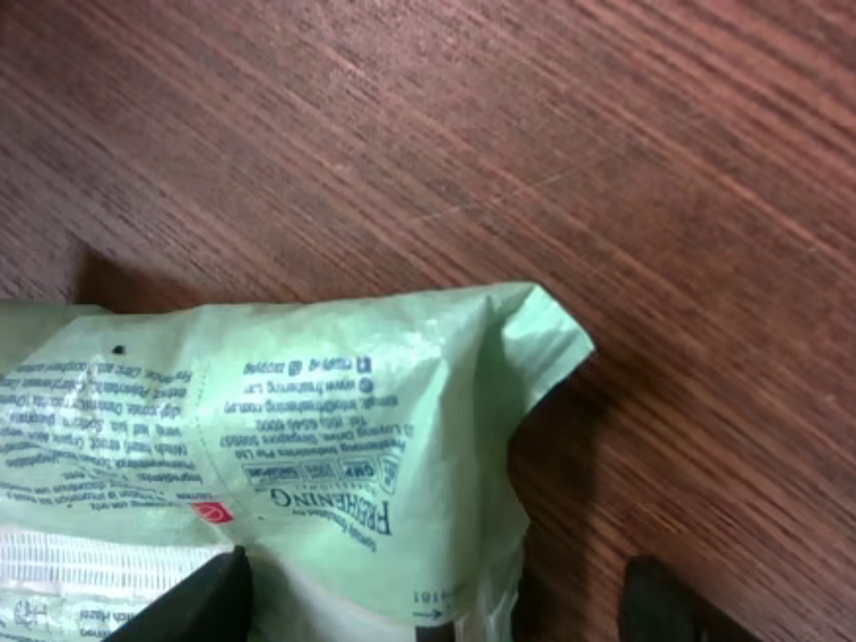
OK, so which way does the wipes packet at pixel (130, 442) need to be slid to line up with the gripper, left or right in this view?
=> right
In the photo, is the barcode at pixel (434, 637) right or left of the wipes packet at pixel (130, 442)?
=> right
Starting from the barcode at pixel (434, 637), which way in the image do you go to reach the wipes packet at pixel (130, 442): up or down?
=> up
